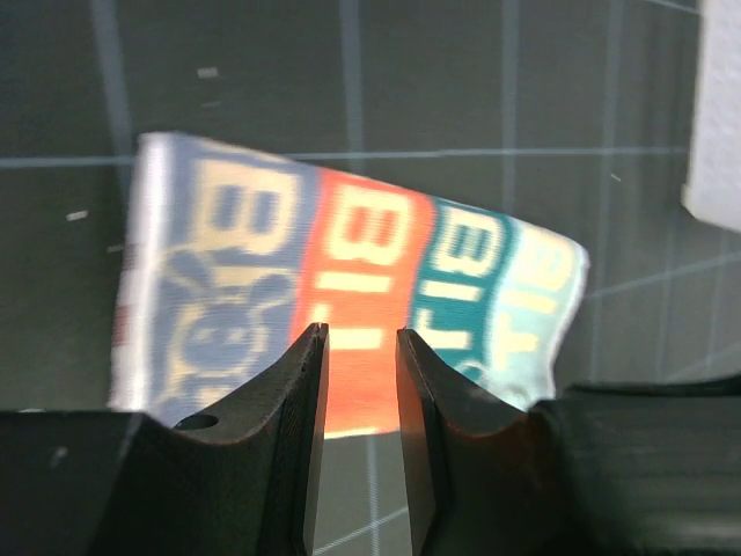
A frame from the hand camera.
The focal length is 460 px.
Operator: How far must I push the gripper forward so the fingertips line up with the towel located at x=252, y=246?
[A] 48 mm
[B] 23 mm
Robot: A
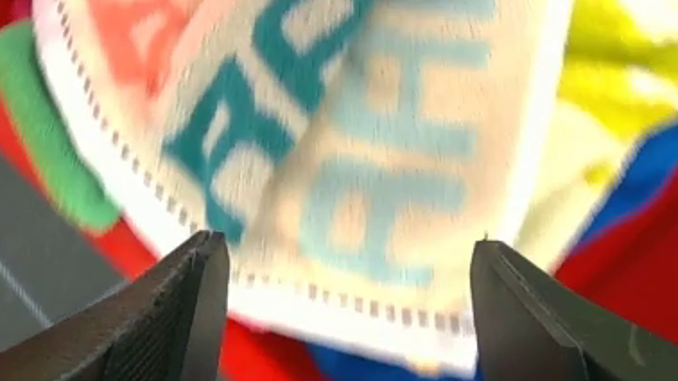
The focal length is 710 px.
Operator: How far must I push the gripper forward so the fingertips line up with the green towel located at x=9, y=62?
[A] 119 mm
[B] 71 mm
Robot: B
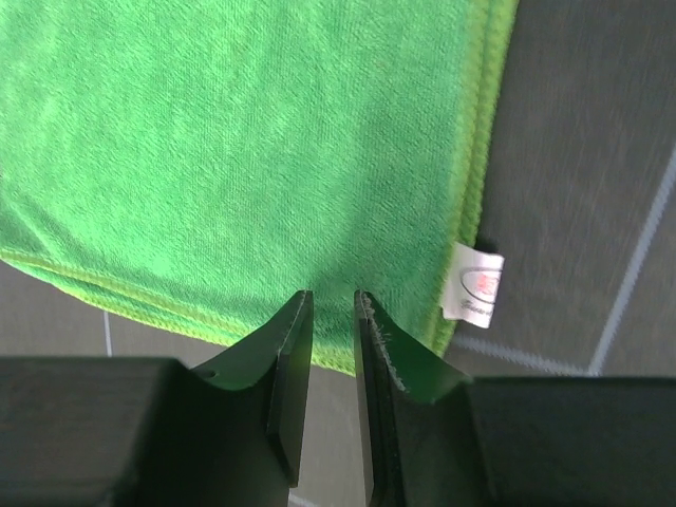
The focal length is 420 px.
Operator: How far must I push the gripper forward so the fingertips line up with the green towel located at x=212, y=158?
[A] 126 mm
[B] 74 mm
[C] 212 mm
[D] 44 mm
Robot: D
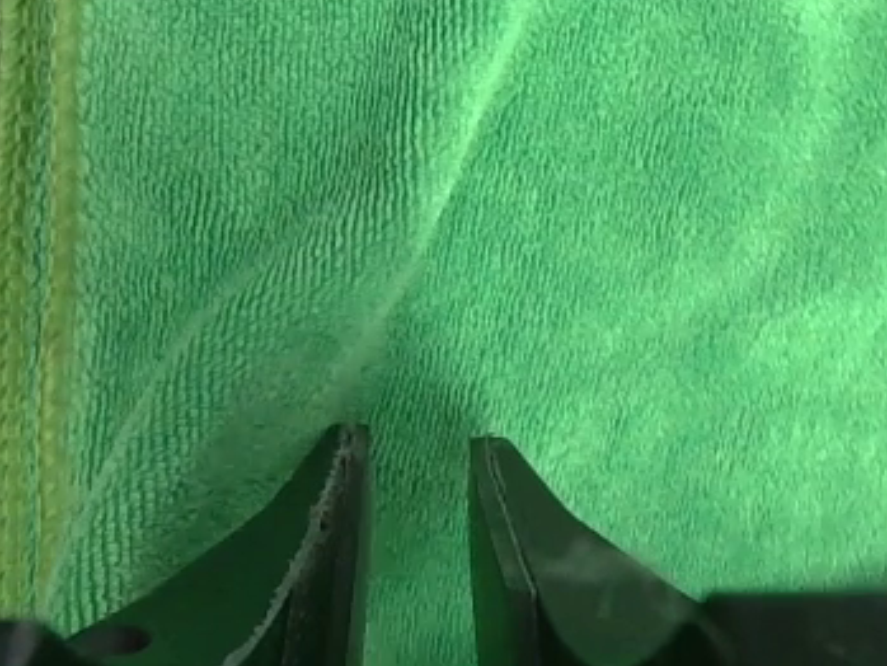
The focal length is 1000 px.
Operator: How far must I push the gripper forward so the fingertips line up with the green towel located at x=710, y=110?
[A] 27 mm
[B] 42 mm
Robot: B
